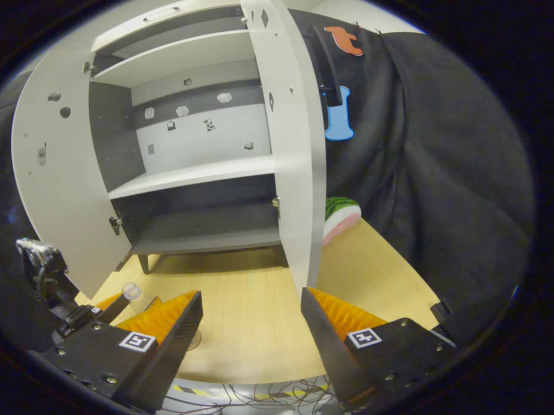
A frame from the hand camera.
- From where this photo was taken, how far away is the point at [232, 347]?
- From where the picture was taken, the point at [232, 347] is about 0.314 m away.
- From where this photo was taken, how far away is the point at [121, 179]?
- From where the picture was taken, the point at [121, 179] is about 0.460 m away.
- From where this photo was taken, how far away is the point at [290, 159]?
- From where the picture was taken, the point at [290, 159] is about 0.250 m away.
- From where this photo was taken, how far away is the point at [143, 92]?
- From where the picture was taken, the point at [143, 92] is about 0.480 m away.
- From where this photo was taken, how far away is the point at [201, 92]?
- From where the picture was taken, the point at [201, 92] is about 0.540 m away.
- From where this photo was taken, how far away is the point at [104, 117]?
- From where the picture was taken, the point at [104, 117] is about 0.344 m away.
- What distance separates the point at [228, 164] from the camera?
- The z-distance from the camera to the point at [228, 164] is 0.532 m.
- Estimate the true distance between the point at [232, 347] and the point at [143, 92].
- The Euclidean distance from the point at [232, 347] to the point at [143, 92] measures 0.988 m.
